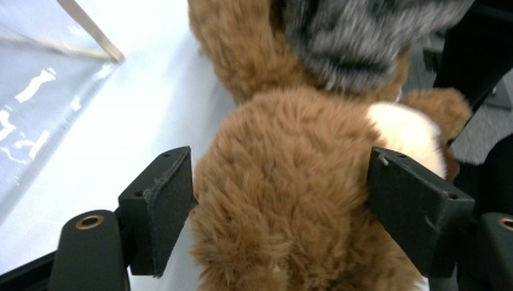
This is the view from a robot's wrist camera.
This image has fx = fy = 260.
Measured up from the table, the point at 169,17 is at 0.0 cm.
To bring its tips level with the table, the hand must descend 9.4 cm.
